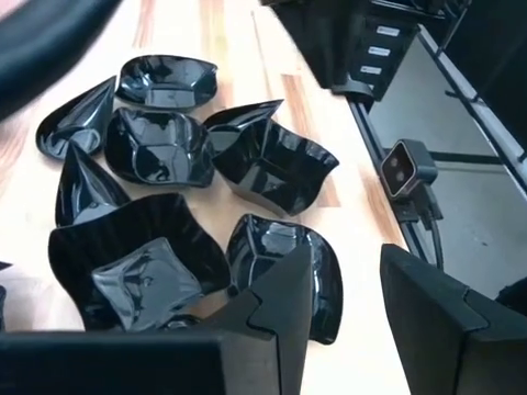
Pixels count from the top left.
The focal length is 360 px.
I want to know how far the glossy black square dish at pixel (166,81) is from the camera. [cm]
35.1 cm
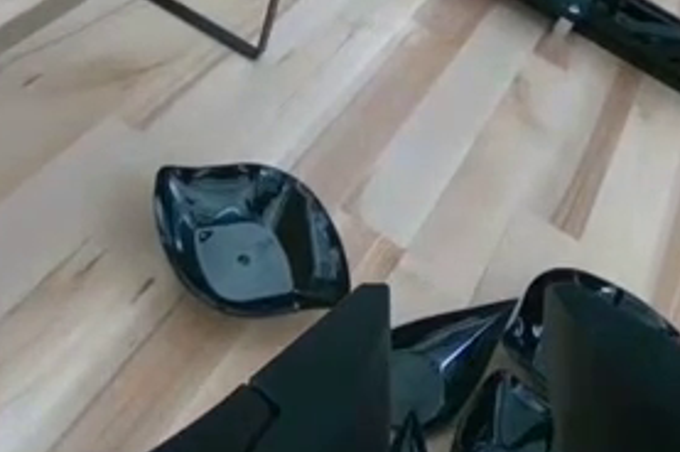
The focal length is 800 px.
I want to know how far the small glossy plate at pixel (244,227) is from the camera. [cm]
38.1 cm
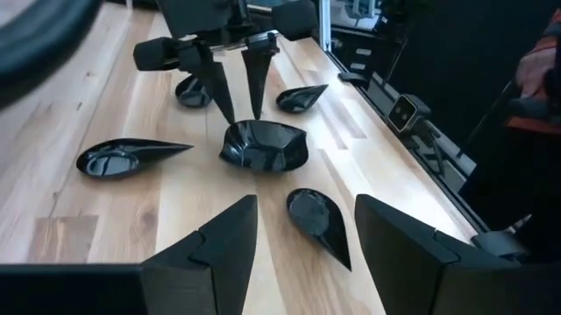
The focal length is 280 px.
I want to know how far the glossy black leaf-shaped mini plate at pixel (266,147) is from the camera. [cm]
28.6 cm
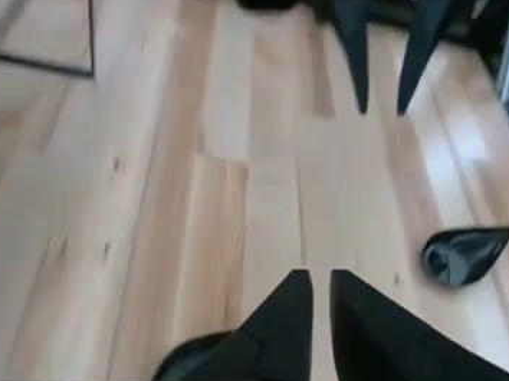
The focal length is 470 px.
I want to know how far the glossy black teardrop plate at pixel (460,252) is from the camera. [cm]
38.5 cm
